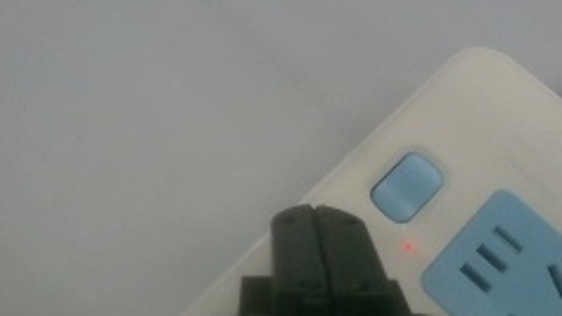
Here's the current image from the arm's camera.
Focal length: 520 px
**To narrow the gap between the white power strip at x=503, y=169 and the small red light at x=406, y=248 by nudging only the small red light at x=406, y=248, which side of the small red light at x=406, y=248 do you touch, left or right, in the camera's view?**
left

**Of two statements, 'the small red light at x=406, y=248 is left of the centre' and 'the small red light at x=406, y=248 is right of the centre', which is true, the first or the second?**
the second

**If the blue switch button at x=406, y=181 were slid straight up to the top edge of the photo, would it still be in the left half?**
no

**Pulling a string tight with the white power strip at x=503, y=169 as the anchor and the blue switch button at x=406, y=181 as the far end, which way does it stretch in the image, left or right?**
left

